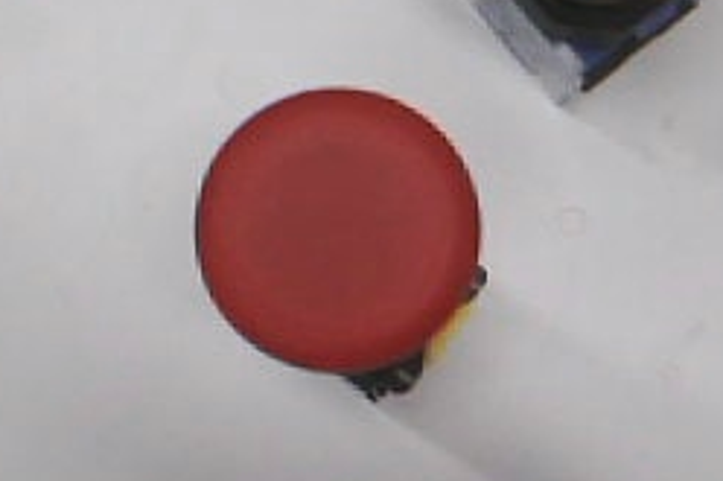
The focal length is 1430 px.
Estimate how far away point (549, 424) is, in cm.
25.6
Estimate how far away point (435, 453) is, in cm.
25.6
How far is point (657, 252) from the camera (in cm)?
26.1
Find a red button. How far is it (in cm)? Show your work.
Pixel: (339, 199)
Edges: (196, 231), (479, 231)
Size in pixels = 479 - 196 = 283 px
True size ≈ 3.7 cm
Depth = focal length · true size / size in pixels = 1430 · 3.7 / 283 = 18.7 cm
